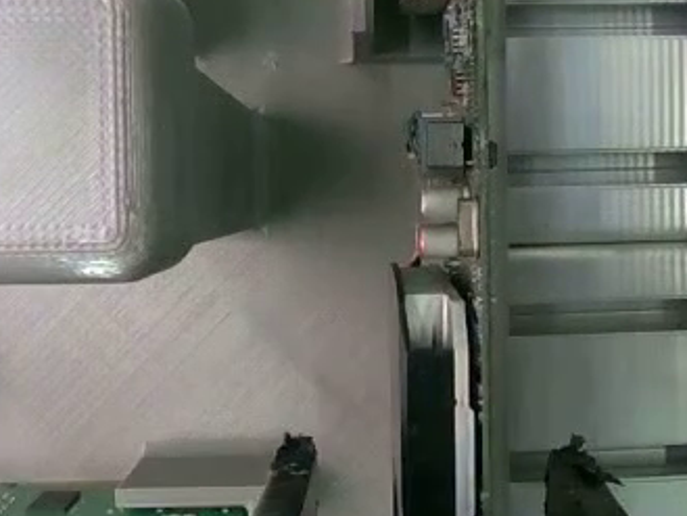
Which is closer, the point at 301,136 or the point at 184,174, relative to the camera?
the point at 184,174

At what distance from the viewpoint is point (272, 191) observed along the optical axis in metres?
0.213

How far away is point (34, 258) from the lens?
0.073 meters

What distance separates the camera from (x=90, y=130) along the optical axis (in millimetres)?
71

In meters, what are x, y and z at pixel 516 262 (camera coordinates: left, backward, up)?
(-0.046, -0.218, -0.001)

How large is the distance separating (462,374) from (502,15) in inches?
4.32

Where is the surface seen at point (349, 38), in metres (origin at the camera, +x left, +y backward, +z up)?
(-0.002, -0.209, 0.056)

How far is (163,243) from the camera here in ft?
0.250

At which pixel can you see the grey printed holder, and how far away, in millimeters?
[107, 155], 72 millimeters

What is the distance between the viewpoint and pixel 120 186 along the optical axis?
72mm

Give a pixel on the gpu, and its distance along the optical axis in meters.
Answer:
(437,374), 0.143 meters

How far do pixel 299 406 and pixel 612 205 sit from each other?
0.098 metres

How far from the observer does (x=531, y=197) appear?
0.216 m

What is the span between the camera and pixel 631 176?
0.215 meters

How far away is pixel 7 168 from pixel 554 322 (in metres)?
0.172

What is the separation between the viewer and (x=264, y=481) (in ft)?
0.651

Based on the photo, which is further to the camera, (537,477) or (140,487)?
(537,477)

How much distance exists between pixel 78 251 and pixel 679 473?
0.641ft

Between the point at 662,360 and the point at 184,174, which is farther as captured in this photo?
the point at 662,360
